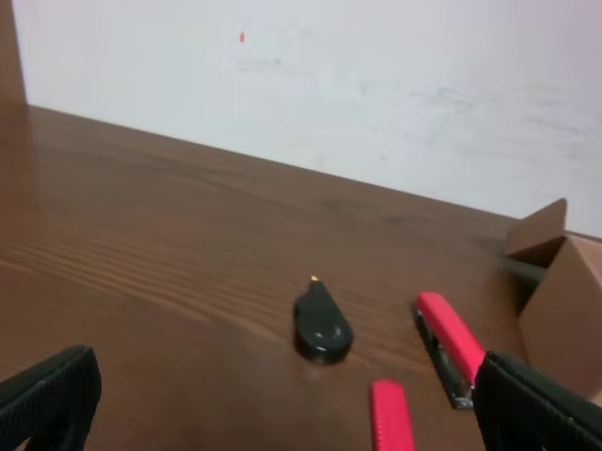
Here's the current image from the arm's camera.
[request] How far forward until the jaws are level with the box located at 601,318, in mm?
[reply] 148 mm
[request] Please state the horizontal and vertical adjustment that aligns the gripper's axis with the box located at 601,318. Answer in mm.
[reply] right by 215 mm; down by 105 mm
